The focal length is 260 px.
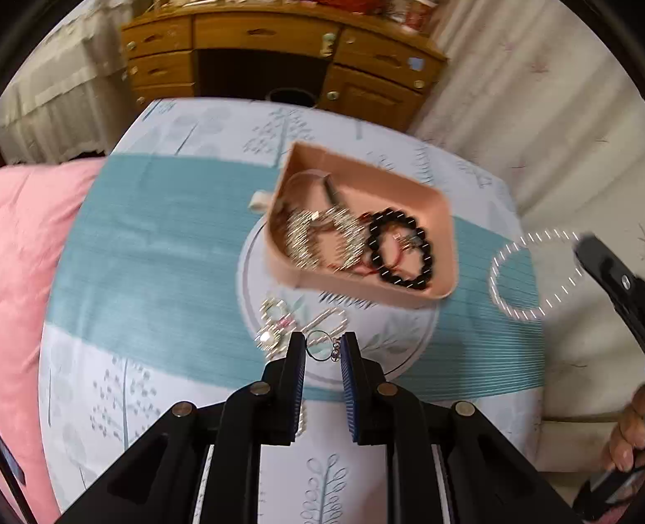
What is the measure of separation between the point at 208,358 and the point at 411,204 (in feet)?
0.864

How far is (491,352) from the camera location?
0.244m

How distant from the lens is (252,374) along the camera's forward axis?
0.187 meters

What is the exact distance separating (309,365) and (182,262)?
0.479ft

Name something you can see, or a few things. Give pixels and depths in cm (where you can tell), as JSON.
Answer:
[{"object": "curtain", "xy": [547, 120]}, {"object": "pink quilt", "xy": [18, 253]}, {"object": "pink tray", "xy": [440, 211], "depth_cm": 25.7}, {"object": "pearl necklace", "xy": [274, 327]}, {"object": "wooden desk", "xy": [279, 50]}, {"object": "black bead bracelet", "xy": [401, 253]}]

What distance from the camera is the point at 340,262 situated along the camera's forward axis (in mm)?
237

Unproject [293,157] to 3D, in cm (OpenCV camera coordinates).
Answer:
(-2.8, -10.3, 23.5)

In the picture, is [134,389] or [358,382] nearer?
[358,382]

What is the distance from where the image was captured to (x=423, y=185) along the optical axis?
0.819 ft

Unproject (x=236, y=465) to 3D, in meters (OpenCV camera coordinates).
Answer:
(-0.020, 0.048, 0.043)

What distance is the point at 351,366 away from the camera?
0.301 ft

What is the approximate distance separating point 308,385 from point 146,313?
0.157 m

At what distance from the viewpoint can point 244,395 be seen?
0.238 feet

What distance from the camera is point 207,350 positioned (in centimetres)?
18.6

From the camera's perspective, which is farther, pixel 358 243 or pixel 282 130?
pixel 282 130

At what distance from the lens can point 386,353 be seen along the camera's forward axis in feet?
0.714

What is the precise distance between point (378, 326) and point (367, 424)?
0.168 meters

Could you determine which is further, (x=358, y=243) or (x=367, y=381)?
(x=358, y=243)
